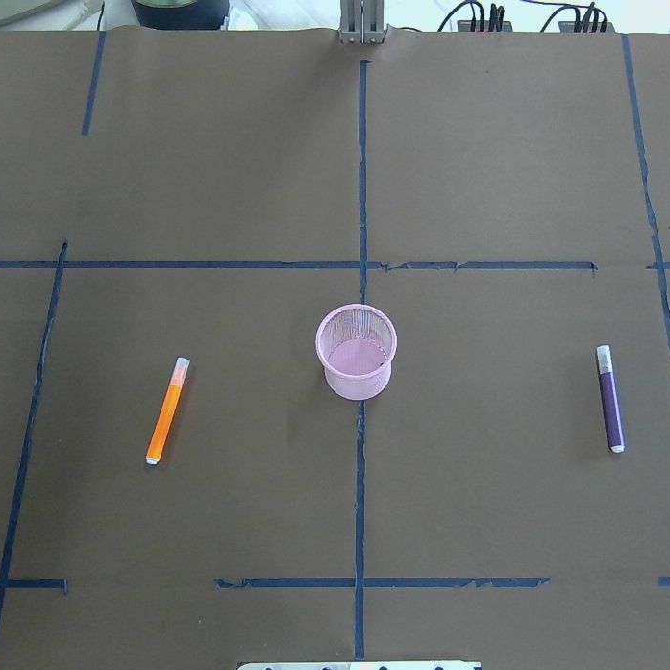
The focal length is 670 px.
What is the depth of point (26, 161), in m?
0.95
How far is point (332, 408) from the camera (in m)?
0.83
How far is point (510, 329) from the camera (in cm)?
86.5
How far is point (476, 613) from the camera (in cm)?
74.6
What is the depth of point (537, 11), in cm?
120.0
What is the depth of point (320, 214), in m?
0.93
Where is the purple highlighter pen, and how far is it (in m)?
(611, 409), 0.824 m
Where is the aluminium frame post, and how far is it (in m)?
(361, 21), 0.990 m
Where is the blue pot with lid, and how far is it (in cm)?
(165, 14), 109.9 cm
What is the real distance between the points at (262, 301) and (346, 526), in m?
0.31
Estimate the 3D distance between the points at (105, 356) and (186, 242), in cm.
18.3
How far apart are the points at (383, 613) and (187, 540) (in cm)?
23.6
